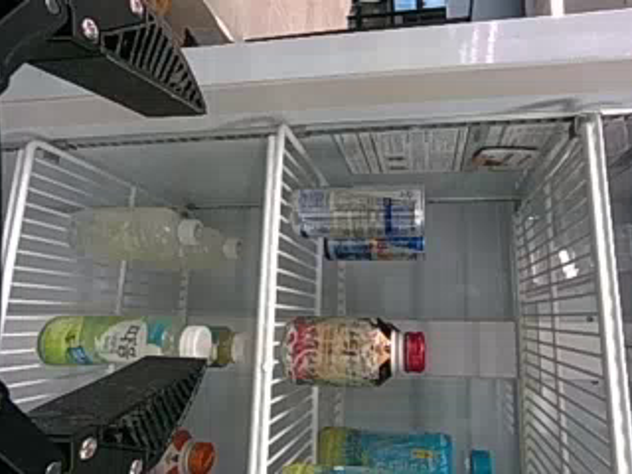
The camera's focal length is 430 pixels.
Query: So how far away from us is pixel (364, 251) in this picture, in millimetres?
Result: Close to 549 millimetres.
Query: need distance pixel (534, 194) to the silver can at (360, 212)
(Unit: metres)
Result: Around 0.27 metres, point to point.
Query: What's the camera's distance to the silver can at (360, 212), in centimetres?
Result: The silver can at (360, 212) sits about 41 centimetres away.
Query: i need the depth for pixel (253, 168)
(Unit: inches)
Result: Depth: 22 inches.
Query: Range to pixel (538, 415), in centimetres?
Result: About 53 centimetres from the camera.
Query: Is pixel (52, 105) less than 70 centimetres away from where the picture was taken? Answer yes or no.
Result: yes
